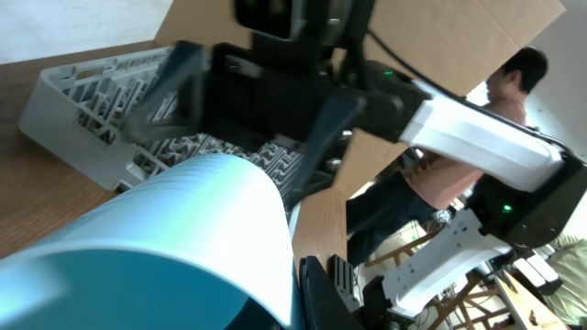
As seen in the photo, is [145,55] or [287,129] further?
[145,55]

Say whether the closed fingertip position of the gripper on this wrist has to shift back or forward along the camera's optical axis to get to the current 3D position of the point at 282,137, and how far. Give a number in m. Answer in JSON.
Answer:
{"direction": "forward", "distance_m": 0.130}

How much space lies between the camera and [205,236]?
0.197 feet

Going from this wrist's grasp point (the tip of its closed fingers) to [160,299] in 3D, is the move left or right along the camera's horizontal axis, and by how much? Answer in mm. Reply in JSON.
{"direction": "left", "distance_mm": 43}

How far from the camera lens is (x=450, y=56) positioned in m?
0.802

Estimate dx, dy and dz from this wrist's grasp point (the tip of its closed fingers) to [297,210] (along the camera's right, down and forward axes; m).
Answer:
(0.006, 0.080, 0.663)

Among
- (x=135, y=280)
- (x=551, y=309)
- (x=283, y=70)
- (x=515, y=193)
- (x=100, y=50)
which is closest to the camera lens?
(x=135, y=280)

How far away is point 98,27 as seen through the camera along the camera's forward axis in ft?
2.132

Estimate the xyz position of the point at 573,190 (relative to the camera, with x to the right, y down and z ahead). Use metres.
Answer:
(0.309, 0.027, 0.328)

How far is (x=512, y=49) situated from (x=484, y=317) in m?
2.884

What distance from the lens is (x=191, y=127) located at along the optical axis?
0.711 feet

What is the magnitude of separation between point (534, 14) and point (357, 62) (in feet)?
2.548

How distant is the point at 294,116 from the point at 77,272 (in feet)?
0.527

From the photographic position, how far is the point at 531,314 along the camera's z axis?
1.532 m

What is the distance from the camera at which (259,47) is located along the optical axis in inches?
8.27

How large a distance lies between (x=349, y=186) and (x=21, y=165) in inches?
34.66

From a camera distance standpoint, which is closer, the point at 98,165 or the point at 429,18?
the point at 98,165

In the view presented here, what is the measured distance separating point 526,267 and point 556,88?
1.884 meters

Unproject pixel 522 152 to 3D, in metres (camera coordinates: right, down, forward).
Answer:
(0.253, -0.015, 0.329)

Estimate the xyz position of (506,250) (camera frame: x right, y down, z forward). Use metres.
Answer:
(0.285, 0.115, 0.398)

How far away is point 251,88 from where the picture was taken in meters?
0.213

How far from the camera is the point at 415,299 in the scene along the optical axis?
465 mm

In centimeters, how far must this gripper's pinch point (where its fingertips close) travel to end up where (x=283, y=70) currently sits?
15.7

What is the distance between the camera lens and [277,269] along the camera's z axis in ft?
0.222

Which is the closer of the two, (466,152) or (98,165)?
(466,152)

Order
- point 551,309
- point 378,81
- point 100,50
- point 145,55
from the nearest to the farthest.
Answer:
point 378,81
point 145,55
point 100,50
point 551,309

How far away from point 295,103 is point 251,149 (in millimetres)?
51
